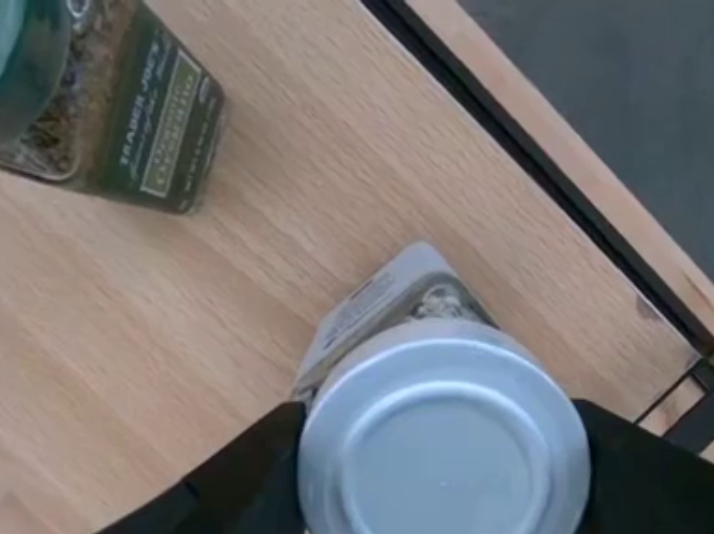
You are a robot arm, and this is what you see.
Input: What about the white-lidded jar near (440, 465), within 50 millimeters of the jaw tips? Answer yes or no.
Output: yes
